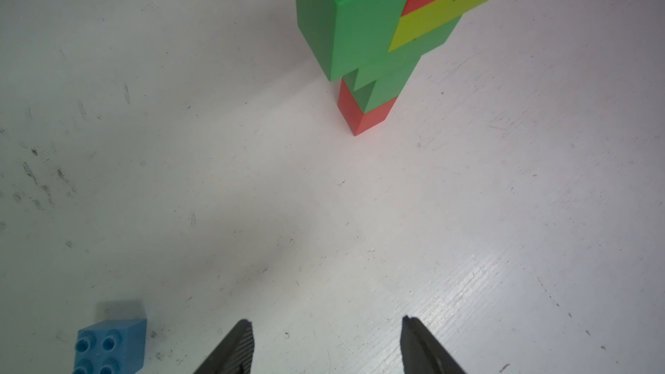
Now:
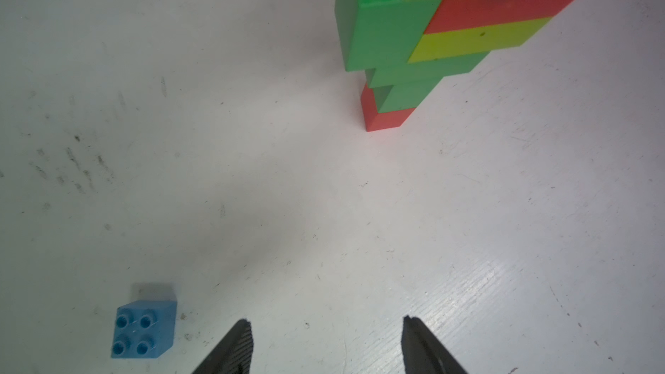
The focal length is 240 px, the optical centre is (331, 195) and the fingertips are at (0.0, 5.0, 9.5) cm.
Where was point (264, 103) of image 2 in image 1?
[234, 107]
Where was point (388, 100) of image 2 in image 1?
[371, 97]
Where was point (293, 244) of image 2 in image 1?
[269, 249]
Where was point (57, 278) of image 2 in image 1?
[14, 302]
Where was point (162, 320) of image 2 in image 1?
[128, 341]
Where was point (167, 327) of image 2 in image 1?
[135, 348]
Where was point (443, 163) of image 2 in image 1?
[421, 157]
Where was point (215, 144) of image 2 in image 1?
[183, 150]
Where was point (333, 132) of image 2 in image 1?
[308, 132]
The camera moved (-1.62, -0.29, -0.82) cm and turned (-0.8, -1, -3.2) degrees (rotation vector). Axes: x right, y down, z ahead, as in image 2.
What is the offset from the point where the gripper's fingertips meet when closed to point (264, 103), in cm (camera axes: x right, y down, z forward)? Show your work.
In image 1: (234, 107)
Lens distortion: small
With the camera's turn undone = (234, 107) rotated by (0.8, 1, 3.2) degrees = (243, 99)
Disparity in x = 243 - 264 = -21 px
Pixels from centre = 243 - 331 = -88 px
Depth = (focal length * move right - pixels from centre * move ahead) / disparity = (240 * (-1.62) - (-88) * (-0.82)) / (-21) = (-388.8 - 72.16) / (-21) = -460.96 / (-21) = 22.0 cm
Right of the camera ~ -6.1 cm
Down from the camera ~ -7.9 cm
From the fingertips = (right, down, depth) - fingertips = (-6.1, -7.9, 22.0) - (0.0, 5.0, 9.5) = (-6.1, -12.9, 12.5) cm
Between the fingers? no
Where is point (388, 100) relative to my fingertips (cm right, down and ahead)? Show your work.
In image 1: (371, 97)
Lens distortion: small
With the camera's turn undone = (371, 97) rotated by (0.8, 1, 3.2) degrees = (381, 95)
Disparity in x = 381 - 388 = -7 px, too small to triangulate
Depth ~ 16.3 cm
Right of the camera ~ 3.9 cm
Down from the camera ~ -6.1 cm
From the fingertips = (right, down, depth) - fingertips = (3.9, -6.1, 16.3) - (0.0, 5.0, 9.5) = (3.9, -11.1, 6.8) cm
Between the fingers? no
